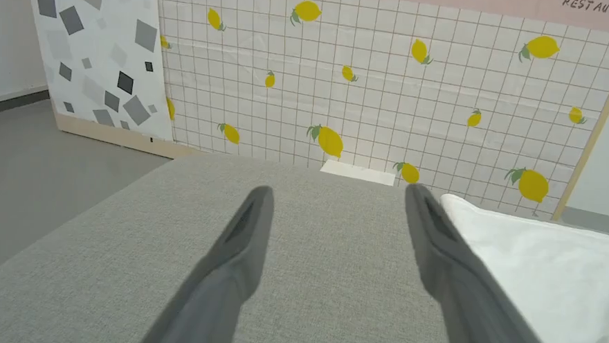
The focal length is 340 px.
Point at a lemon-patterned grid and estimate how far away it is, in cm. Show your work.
Pixel: (398, 102)
Edge pixels: (164, 57), (593, 128)
Apparent size = √((593 − 164)² + (128 − 57)²) = 435 px
Actual size ≈ 125.1 cm
Distance = focal length × actual size / apparent size = 340 × 125.1 / 435 = 97.8 cm
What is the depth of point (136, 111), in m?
1.23
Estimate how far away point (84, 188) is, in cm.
106.3
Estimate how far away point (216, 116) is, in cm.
114.4
